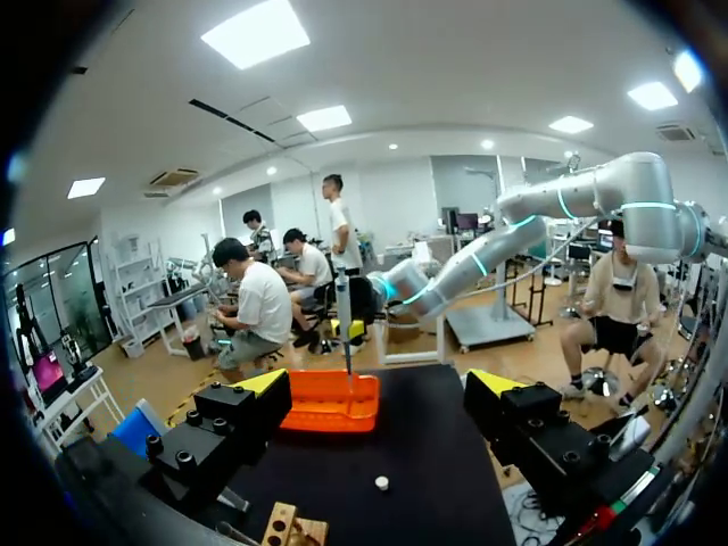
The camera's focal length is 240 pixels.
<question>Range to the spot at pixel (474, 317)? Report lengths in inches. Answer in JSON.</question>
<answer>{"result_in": 94.5}</answer>
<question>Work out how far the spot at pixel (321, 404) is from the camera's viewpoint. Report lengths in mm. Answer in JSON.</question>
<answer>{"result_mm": 590}</answer>
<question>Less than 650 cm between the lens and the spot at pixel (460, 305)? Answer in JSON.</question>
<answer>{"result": true}</answer>
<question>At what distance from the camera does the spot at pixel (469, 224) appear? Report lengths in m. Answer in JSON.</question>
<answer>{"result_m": 4.798}</answer>
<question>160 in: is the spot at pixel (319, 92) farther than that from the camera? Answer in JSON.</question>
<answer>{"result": false}</answer>
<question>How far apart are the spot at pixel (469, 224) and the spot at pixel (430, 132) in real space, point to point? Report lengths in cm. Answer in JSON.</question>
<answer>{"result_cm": 229.4}</answer>
